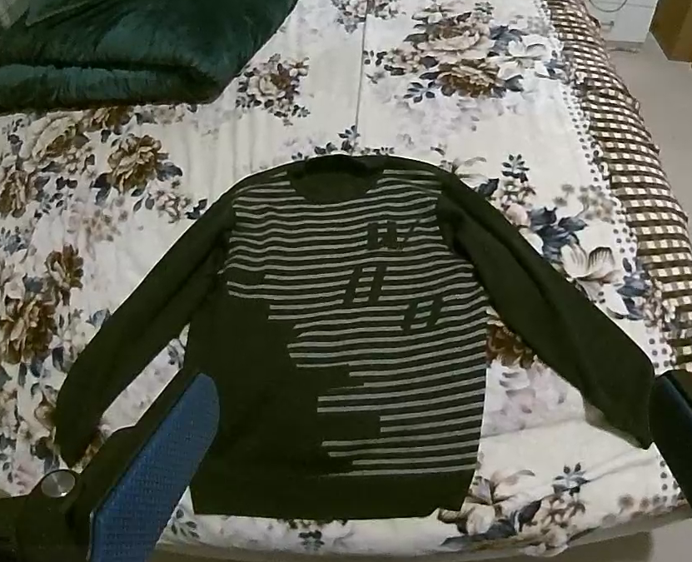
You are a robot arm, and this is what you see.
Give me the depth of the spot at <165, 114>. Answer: about 104 cm
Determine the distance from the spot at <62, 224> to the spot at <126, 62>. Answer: about 40 cm
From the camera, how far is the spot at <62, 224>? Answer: about 92 cm
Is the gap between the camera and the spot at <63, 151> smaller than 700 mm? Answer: no
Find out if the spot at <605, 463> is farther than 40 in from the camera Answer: no
